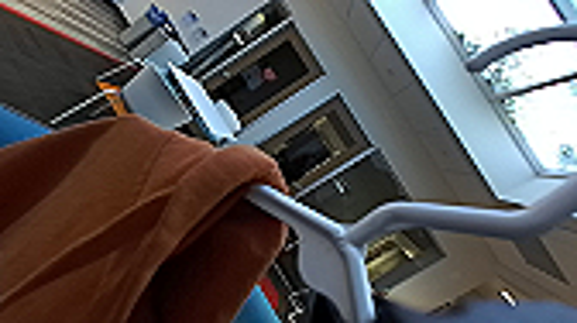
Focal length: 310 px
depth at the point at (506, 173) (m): 3.1
